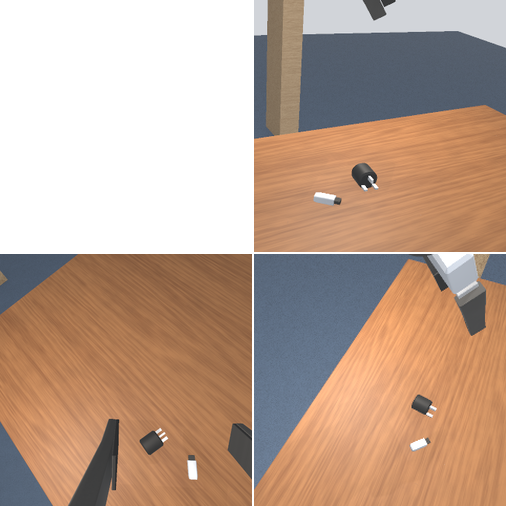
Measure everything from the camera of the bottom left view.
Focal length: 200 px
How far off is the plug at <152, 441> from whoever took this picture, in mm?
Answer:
The depth is 426 mm.
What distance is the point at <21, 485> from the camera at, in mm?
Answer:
Depth: 1236 mm.
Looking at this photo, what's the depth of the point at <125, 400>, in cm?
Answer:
The depth is 49.4 cm.
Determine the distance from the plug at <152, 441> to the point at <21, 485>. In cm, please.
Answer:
120.8 cm
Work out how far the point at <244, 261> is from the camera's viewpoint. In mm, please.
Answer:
Estimated at 584 mm.
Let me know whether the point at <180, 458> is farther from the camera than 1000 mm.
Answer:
no
